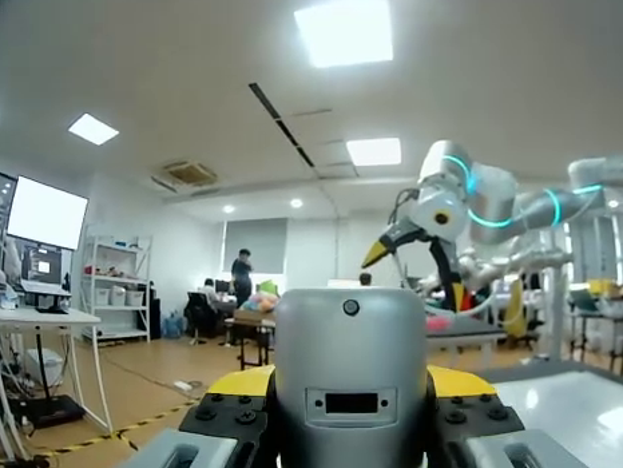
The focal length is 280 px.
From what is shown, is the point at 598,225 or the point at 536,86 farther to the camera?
the point at 598,225

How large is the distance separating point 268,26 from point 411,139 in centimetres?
201.7

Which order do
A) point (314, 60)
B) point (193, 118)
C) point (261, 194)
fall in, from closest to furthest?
1. point (314, 60)
2. point (193, 118)
3. point (261, 194)

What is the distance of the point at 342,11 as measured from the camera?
1344mm

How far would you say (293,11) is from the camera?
1.42 meters

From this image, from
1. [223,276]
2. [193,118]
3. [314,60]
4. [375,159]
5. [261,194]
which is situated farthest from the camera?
[223,276]

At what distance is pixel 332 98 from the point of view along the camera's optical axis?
7.727ft

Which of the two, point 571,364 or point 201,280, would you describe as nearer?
point 571,364

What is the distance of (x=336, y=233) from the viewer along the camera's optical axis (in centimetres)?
499.8

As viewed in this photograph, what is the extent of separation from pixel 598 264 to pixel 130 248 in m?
7.55

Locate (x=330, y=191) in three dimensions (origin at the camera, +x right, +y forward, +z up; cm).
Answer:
(29.3, 437.1, 65.5)

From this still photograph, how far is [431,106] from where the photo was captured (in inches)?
90.37

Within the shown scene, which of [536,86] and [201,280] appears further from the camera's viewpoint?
[201,280]

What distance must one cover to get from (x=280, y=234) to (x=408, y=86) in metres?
3.67

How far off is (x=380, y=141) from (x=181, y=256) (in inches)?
164.26

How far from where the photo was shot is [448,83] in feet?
6.37

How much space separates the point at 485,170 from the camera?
0.50 meters

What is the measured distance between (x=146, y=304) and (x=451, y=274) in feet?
15.78

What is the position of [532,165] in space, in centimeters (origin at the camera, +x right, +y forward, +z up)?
(294.1, 290.0, 100.2)

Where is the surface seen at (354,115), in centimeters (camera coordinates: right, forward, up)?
(39.3, 259.3, 116.8)

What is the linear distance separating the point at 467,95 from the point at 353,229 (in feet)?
10.48

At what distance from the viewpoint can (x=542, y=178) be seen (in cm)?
316.5

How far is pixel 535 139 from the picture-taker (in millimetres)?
2351
